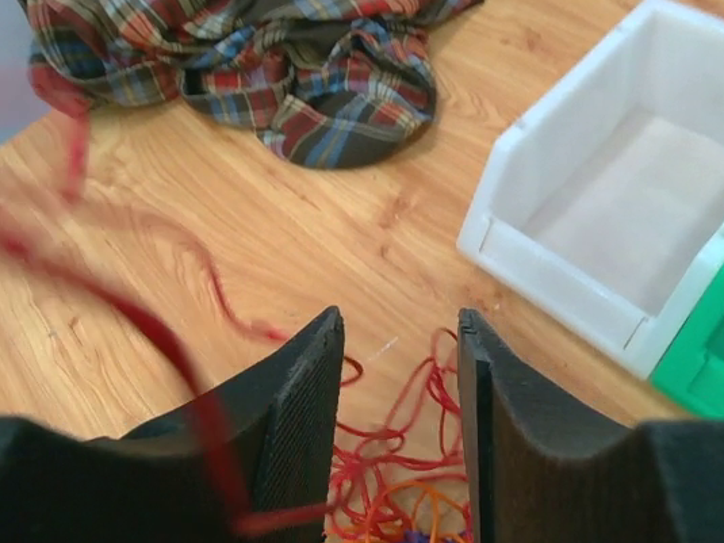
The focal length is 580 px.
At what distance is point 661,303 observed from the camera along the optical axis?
0.300 metres

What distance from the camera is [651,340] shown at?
9.88 inches

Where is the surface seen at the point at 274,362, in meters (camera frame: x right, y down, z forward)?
(-0.015, 0.016, 0.108)

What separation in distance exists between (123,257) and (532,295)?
0.282m

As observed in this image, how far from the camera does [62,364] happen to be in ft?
1.265

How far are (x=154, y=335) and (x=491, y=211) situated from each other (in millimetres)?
222

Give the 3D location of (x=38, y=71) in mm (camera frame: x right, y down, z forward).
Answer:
(-239, -149, 452)

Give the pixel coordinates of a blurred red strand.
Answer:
(100, 286)

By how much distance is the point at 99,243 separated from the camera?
43.2 centimetres

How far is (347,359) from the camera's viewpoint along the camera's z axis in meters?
0.336

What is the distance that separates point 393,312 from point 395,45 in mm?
197

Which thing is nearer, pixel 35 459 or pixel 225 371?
pixel 35 459

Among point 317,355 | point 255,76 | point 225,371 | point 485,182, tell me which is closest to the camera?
point 317,355

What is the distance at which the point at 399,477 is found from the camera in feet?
0.967

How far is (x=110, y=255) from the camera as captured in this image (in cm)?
42.3

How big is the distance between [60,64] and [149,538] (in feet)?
1.574

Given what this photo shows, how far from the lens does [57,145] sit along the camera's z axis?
501 millimetres

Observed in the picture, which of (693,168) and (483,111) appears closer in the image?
(693,168)
